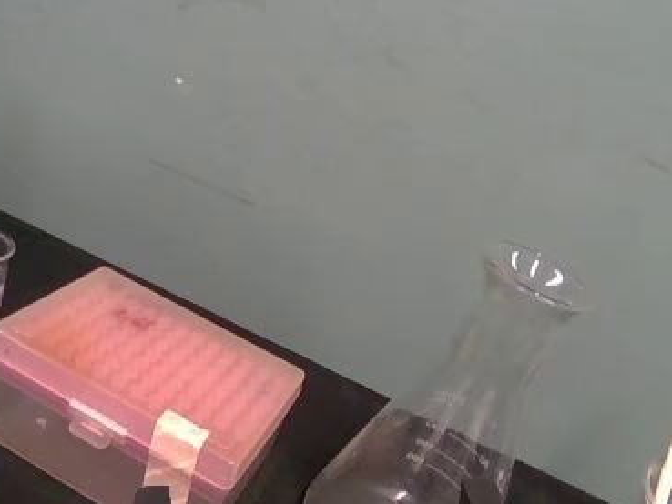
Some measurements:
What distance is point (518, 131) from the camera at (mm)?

617 mm

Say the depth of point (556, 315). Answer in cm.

25.8 cm

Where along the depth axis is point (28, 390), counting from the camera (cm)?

27.3 cm

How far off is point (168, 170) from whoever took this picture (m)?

0.711 m

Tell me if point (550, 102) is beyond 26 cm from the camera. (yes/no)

Yes

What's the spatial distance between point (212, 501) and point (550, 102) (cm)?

45.8 cm

